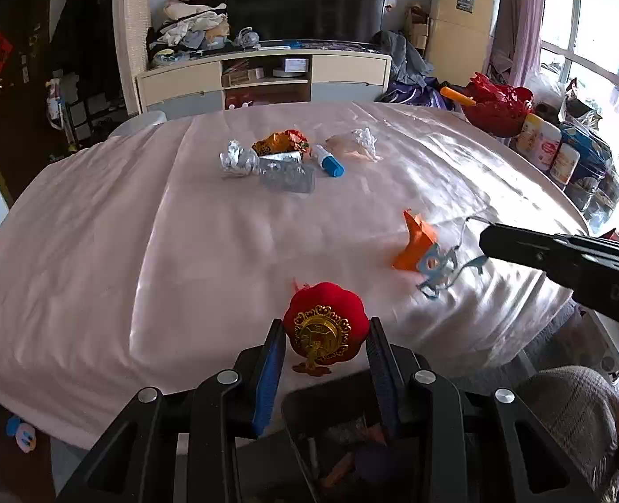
- Tell me how much more distant the spot at (235, 207) is than the spot at (366, 310).
- Approx. 7.8 centimeters
- From this vantage point, how far off is the spot at (341, 70)?
- Approx. 131.2 centimeters
- Is it the spot at (248, 93) or the spot at (167, 227) that's closer to the camera?
- The spot at (167, 227)
- Give an estimate of the distance between the spot at (350, 144) and the spot at (248, 93).
- Approx. 142.5 centimeters
- Find the distance between the spot at (309, 106) and the camera.
- Approx. 51.4 centimeters
- What's the length of the vector from the spot at (341, 70) to the spot at (235, 207)?
- Approx. 147.3 centimeters
- From the camera, how far is the spot at (350, 144)?
- Approx. 33.2 centimeters
- What is the true 3D distance from the spot at (167, 227) to the spot at (366, 310)?
- Approx. 19.3 centimeters
